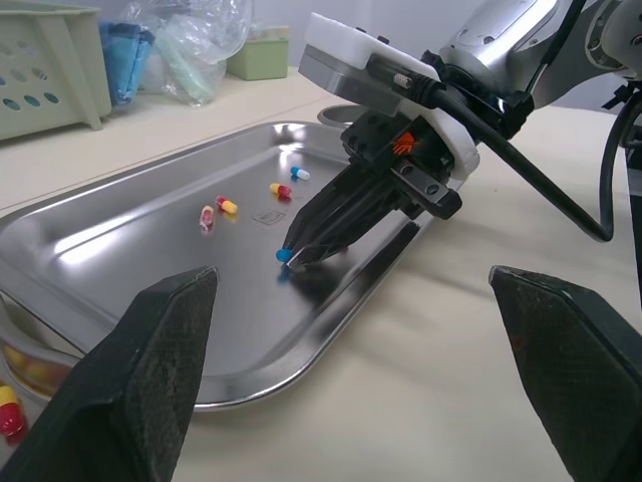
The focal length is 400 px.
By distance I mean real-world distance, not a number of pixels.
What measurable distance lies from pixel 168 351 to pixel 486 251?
236mm

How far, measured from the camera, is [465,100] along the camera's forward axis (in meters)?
0.201

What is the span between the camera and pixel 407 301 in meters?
0.218

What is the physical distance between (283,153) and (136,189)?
155 mm

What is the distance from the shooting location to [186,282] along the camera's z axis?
0.083 m

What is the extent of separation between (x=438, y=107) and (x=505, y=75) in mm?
67

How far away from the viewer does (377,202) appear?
0.203 m

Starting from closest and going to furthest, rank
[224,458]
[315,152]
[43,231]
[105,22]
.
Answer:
[224,458]
[43,231]
[315,152]
[105,22]

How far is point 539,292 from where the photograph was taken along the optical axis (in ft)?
0.264

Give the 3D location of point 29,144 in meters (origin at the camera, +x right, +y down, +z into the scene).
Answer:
(-0.316, -0.107, 0.419)

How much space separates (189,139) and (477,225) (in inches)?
12.75

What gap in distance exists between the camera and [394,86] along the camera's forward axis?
0.161 m

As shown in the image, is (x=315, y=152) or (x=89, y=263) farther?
(x=315, y=152)

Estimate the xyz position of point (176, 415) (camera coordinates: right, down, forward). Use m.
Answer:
(-0.027, 0.032, 0.072)

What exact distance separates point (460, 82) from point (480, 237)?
11.3cm

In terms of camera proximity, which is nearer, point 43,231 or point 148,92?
point 43,231

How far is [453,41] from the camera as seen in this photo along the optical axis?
218mm

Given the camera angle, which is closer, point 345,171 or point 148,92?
point 345,171

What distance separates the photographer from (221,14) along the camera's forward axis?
0.634m

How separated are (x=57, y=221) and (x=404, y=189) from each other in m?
0.225

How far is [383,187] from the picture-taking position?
0.200m

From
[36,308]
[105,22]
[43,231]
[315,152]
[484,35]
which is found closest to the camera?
[36,308]

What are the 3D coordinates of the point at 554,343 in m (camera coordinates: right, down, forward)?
(0.044, 0.019, 0.075)
